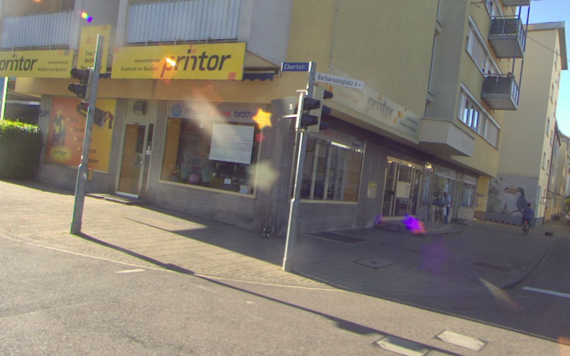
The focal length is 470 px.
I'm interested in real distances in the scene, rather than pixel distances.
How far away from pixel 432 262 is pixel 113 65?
9.13 m

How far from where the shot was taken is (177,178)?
1349 centimetres

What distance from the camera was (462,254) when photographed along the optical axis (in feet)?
44.1

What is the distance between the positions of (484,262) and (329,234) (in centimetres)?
431

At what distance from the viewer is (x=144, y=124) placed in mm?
13851

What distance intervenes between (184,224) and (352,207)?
5.90 metres

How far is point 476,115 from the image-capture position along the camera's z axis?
24.8 m

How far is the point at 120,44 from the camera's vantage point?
12.1 metres

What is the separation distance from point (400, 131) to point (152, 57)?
7699 millimetres

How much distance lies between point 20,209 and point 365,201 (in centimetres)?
994

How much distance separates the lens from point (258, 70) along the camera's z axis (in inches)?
448

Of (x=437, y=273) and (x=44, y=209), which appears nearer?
(x=437, y=273)

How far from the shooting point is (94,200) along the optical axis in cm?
1333

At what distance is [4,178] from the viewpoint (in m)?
15.8

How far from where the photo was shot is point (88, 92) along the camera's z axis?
876cm

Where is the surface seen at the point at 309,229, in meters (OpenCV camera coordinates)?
(0.68, 1.36, 12.74)

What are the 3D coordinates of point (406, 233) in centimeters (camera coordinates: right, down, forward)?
(428, 188, 1624)

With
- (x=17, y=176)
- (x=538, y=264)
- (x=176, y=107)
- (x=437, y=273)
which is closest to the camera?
(x=437, y=273)

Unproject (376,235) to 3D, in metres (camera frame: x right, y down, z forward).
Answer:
(2.90, 1.77, 14.70)

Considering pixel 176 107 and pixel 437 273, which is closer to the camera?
pixel 437 273

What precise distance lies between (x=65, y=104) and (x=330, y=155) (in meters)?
8.89

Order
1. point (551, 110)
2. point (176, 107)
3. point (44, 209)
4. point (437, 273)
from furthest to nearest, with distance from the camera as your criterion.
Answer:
point (551, 110)
point (176, 107)
point (44, 209)
point (437, 273)

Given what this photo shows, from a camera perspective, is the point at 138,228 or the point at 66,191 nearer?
the point at 138,228
